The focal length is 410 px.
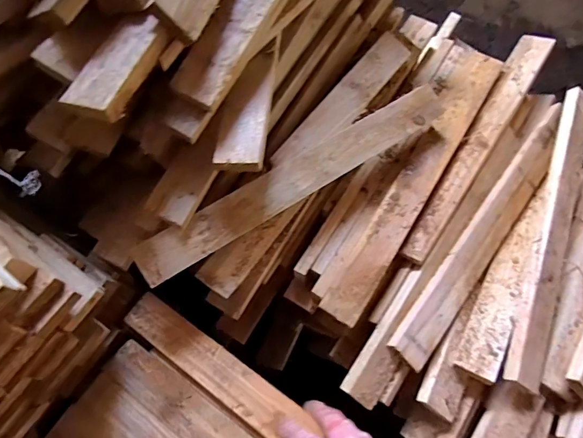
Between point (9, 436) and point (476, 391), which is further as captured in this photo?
point (476, 391)

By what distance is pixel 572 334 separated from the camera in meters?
0.60

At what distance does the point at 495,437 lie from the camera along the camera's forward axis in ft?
1.87

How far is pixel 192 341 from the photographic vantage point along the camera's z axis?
55.5 cm

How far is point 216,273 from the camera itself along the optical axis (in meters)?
0.54

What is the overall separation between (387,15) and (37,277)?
0.65 metres

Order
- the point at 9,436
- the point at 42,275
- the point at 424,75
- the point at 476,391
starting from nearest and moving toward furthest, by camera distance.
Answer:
the point at 42,275, the point at 9,436, the point at 476,391, the point at 424,75

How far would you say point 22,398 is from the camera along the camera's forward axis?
46.6cm

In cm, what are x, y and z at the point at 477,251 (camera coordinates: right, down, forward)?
(27.0, 4.7, 61.8)

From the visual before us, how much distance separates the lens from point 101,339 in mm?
516

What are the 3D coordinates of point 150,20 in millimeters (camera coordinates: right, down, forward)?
(-140, -196, 402)

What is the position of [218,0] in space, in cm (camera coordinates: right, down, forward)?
(-7.7, -22.9, 43.0)

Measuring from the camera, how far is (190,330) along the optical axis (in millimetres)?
562

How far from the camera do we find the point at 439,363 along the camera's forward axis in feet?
1.91

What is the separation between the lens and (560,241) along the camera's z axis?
64.5 cm

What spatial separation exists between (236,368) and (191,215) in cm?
21.4

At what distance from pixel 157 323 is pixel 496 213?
0.52m

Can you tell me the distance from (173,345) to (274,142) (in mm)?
308

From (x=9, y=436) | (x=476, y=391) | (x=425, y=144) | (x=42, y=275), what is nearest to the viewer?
(x=42, y=275)

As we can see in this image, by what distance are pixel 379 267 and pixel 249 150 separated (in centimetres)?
24.7

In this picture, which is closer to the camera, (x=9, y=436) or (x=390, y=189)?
(x=9, y=436)

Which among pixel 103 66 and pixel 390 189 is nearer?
pixel 103 66
